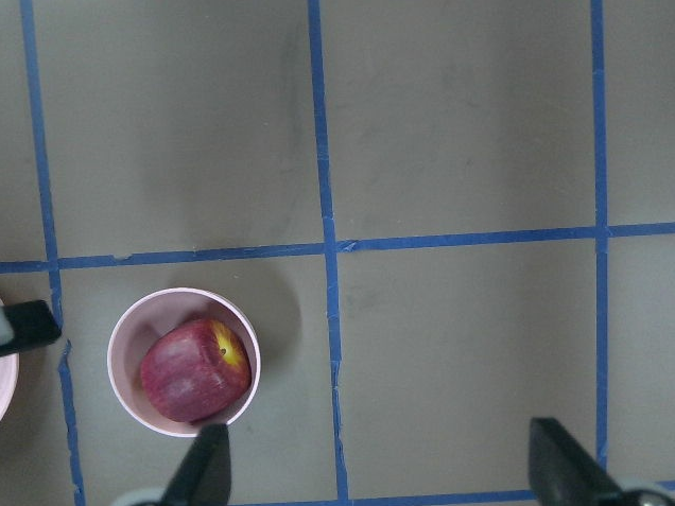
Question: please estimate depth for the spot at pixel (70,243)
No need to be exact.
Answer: About 43 centimetres from the camera.

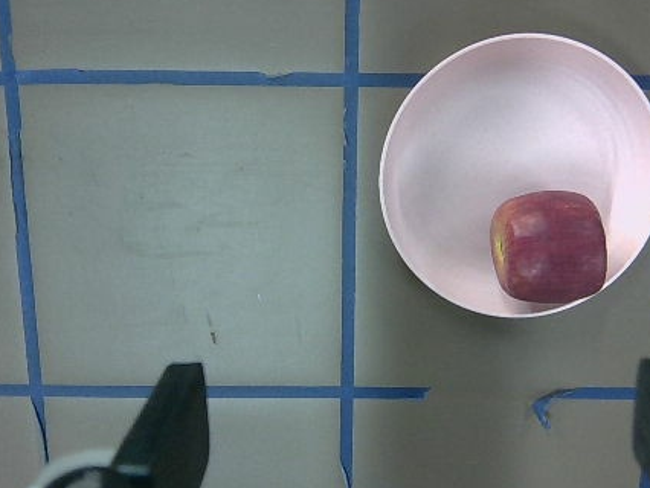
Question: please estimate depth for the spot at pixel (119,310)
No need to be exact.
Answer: About 54 centimetres from the camera.

